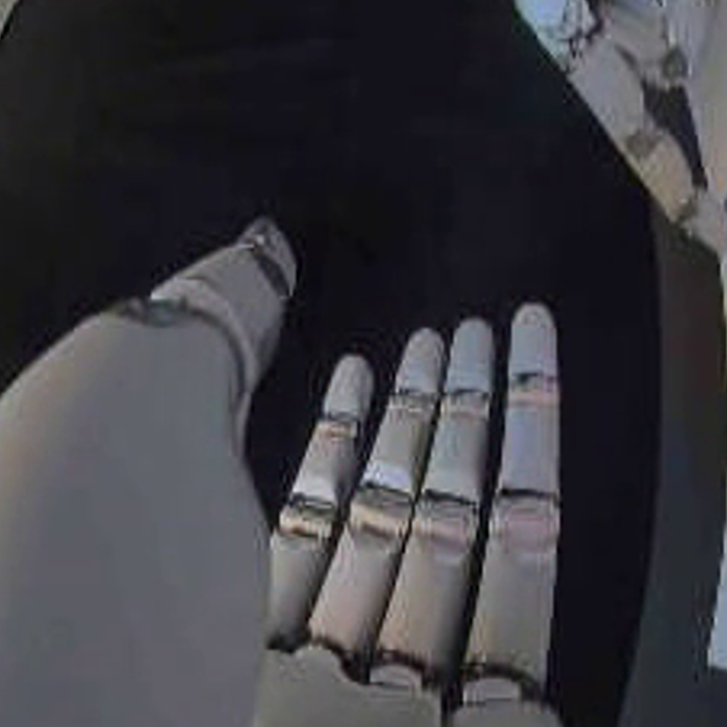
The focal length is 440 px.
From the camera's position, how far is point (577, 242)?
0.624 meters

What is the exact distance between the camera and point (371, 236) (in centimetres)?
66.6

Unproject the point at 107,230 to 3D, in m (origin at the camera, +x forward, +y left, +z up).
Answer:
(0.737, 0.483, 0.220)

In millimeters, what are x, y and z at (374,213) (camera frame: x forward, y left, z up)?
(674, -22, 182)

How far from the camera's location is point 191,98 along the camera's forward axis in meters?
0.781

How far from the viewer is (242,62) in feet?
2.568

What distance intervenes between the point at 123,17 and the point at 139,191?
0.501 meters

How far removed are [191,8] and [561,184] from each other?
0.832m

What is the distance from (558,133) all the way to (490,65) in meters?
0.148

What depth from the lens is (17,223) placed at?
30.71 inches

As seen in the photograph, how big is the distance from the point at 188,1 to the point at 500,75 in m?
0.708

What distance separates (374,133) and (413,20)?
22.9 centimetres

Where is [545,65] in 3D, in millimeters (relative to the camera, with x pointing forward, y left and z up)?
(713, -348, 408)

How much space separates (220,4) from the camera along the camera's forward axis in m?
0.835

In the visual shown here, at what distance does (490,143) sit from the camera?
0.678 metres

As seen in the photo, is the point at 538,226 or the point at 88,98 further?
the point at 88,98

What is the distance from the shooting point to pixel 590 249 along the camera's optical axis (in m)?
0.619

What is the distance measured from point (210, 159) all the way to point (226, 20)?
30.9 centimetres

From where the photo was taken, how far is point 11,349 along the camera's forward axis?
2.328 ft

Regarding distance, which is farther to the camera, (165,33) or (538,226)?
(165,33)
